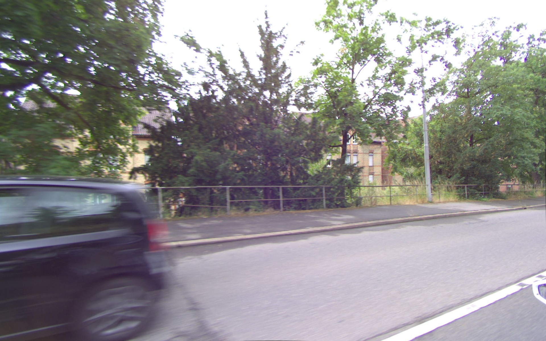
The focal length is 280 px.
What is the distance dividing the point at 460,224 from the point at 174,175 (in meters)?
9.92

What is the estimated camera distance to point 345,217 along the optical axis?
9.02 m

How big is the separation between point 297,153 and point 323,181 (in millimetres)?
1694

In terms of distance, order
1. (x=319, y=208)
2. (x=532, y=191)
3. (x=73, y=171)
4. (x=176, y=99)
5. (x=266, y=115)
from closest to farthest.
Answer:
(x=73, y=171) → (x=176, y=99) → (x=319, y=208) → (x=266, y=115) → (x=532, y=191)

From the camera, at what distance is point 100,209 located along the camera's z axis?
2.83 m

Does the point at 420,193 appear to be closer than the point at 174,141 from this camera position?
No

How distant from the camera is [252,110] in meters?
9.51

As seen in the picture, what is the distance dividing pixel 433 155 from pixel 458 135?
1.92 m

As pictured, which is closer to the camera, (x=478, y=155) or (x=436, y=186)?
(x=436, y=186)

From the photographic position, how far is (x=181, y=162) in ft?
33.0

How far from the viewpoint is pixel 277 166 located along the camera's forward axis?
38.3 feet

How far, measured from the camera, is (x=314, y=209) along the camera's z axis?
1033 centimetres

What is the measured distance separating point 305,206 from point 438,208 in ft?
18.2

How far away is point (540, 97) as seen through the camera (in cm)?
2763

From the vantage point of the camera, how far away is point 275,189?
10.9 meters

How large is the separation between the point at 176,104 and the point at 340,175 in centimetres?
691

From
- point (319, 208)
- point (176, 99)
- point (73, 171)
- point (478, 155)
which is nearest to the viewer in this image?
point (73, 171)

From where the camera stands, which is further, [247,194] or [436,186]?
[436,186]

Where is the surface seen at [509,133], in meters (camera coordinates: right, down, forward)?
(14.88, -2.40, 17.78)

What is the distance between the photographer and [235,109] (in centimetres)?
922

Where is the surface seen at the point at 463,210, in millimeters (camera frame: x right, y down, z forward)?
(7962, 1524, 11841)

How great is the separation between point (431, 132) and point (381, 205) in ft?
27.7

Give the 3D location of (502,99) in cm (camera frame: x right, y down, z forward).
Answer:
(1543, -475, 1896)
